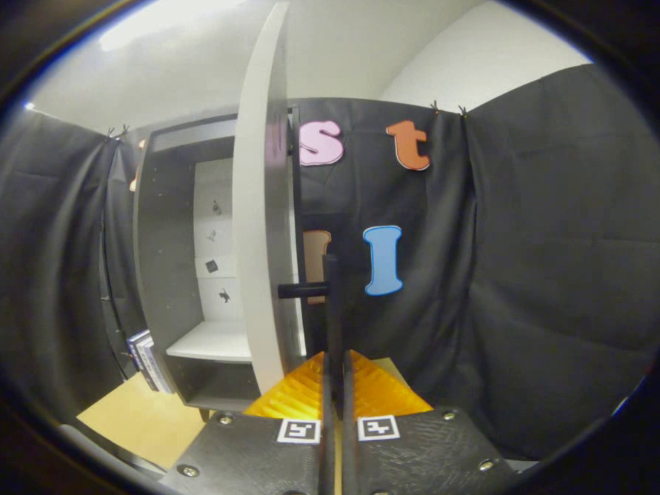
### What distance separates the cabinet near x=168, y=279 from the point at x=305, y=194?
approx 58 centimetres

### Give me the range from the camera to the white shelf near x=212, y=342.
I'd estimate 53 centimetres.

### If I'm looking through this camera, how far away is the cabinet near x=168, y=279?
54 centimetres, roughly.

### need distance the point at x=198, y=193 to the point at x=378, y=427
approx 87 centimetres

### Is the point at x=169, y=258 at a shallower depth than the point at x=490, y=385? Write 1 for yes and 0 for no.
1

